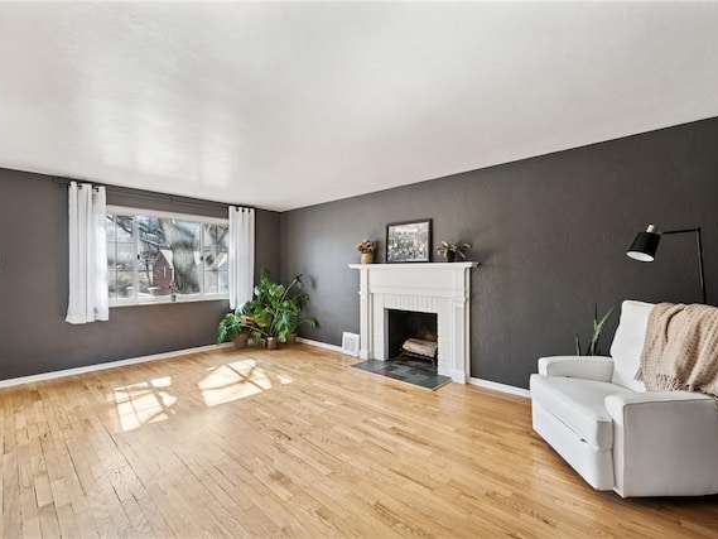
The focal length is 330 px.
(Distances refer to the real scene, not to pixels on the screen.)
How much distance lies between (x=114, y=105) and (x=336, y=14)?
165 cm

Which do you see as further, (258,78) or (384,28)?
(258,78)

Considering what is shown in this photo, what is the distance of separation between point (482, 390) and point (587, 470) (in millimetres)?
1530

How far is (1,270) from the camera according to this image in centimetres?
350

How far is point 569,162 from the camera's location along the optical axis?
284 cm

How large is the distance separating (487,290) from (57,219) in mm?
4822

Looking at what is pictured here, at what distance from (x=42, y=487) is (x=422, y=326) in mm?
3669

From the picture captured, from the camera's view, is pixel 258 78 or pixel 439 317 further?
pixel 439 317

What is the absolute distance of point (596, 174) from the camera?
2.70 meters

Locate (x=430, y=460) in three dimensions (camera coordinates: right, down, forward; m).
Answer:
(0.47, 1.22, 2.07)

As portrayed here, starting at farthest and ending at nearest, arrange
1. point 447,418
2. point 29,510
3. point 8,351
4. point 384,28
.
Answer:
1. point 8,351
2. point 447,418
3. point 29,510
4. point 384,28

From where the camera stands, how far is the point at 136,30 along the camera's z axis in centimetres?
146

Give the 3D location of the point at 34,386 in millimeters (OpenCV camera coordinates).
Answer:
(-3335, 1212, 3504)

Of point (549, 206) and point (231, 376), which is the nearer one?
point (549, 206)

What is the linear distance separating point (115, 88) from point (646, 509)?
367 cm

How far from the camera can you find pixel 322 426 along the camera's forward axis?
2.56m

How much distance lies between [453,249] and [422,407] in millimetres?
1642

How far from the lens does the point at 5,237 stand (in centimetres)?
352

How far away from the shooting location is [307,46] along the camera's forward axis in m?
1.54

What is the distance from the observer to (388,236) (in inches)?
169

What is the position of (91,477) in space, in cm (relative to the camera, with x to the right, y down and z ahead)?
(-155, 121, 196)

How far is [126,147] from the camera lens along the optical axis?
2854 mm

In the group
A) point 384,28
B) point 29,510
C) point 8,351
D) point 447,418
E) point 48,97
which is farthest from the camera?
point 8,351
